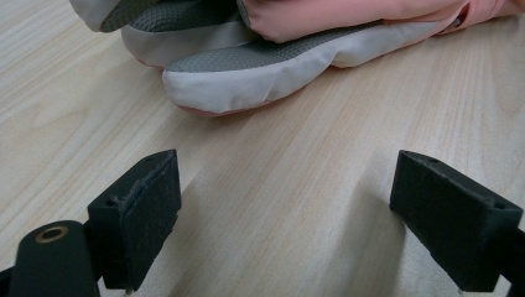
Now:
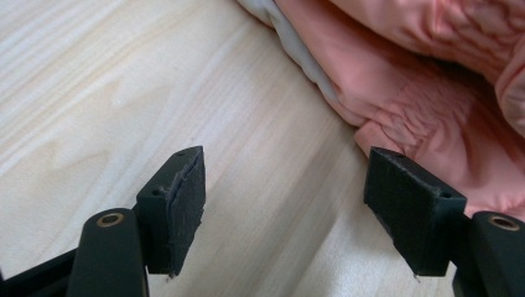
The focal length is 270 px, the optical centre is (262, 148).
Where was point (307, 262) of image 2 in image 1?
[288, 205]
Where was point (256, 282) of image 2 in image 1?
[231, 227]
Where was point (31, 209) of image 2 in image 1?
[8, 163]
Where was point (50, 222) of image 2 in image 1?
[24, 173]
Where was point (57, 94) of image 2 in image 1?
[47, 67]
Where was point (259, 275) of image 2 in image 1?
[233, 219]
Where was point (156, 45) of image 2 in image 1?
hidden
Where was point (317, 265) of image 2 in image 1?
[299, 208]
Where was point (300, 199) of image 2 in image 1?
[278, 144]
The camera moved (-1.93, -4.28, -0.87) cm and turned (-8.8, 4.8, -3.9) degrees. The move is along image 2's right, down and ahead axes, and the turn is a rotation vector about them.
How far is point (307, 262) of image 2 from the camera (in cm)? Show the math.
In image 1: (288, 205)
Lens distortion: small
With the camera's turn undone = (288, 205) rotated by (8.8, -4.8, 3.9) degrees = (263, 163)
Shift in y = 163 − 262 = -99 px
Pixels from centre = 163 − 148 = 15 px
Depth = (focal length × move down − pixels from centre × move ahead) / shift = (270 × (-4.28) − 15 × (-0.87)) / (-99) = (-1155.6 − (-13.05)) / (-99) = -1142.55 / (-99) = 11.5 cm
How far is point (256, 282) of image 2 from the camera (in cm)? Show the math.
In image 1: (231, 227)
Lens distortion: small
With the camera's turn undone = (231, 227) rotated by (8.8, -4.8, 3.9) degrees = (205, 181)
Shift in y = 181 − 282 = -101 px
Pixels from centre = 181 − 148 = 33 px
Depth = (focal length × move down − pixels from centre × move ahead) / shift = (270 × (-4.28) − 33 × (-0.87)) / (-101) = (-1155.6 − (-28.71)) / (-101) = -1126.89 / (-101) = 11.2 cm
